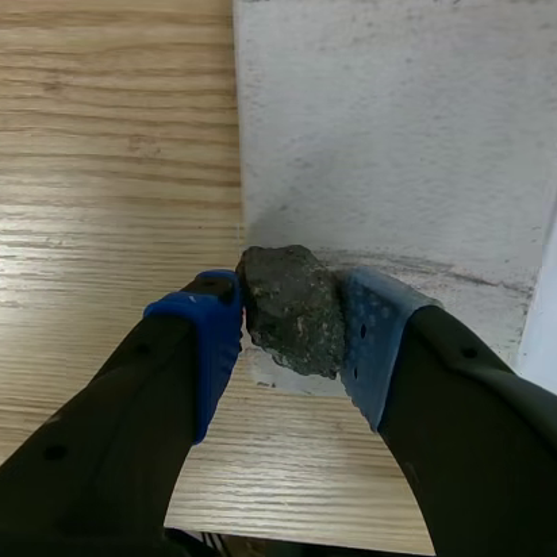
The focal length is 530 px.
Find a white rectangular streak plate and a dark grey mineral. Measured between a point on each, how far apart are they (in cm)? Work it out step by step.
White rectangular streak plate: pixel (411, 92), depth ≈ 9.0 cm
Dark grey mineral: pixel (295, 321), depth ≈ 12.1 cm
Offset in the image plane ≈ 4.4 cm
Depth offset = 12.1 − 9.0 = 3.1 cm
Distance = √(offset in the image plane² + depth offset²) = √(4.4² + 3.1²) = 5.4 cm
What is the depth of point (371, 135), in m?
0.10
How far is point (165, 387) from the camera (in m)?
0.10
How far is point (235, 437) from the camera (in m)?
0.16
